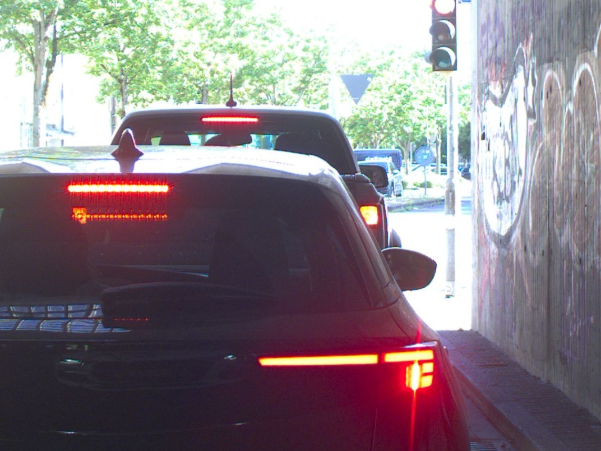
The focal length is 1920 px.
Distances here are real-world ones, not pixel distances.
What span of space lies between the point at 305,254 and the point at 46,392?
0.75 metres

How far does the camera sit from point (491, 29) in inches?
612

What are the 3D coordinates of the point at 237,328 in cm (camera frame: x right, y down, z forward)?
(-14, 23, 437)

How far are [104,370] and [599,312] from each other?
22.1 ft

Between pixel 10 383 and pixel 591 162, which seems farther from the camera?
pixel 591 162

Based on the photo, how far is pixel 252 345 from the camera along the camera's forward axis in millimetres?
4346

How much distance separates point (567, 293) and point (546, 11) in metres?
2.05

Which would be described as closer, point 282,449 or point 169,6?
point 282,449

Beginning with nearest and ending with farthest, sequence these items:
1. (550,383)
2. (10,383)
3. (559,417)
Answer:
(10,383) → (559,417) → (550,383)

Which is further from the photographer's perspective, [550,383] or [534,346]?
[534,346]

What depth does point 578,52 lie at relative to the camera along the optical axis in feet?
37.4

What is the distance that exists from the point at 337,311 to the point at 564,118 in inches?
297

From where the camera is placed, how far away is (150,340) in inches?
171

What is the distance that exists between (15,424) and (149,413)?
0.99 feet

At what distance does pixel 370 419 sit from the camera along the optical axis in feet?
14.3

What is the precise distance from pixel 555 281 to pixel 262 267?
25.8 feet

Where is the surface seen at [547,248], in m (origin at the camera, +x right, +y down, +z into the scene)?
(1.63, 0.15, 12.65)

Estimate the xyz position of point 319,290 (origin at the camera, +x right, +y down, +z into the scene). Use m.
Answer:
(0.05, 0.15, 4.60)

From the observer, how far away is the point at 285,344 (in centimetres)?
439

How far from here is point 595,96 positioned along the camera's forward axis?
35.6ft

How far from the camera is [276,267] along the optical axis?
466 centimetres

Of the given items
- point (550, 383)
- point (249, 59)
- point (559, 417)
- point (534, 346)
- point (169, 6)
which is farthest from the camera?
point (249, 59)

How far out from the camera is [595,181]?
1089 centimetres
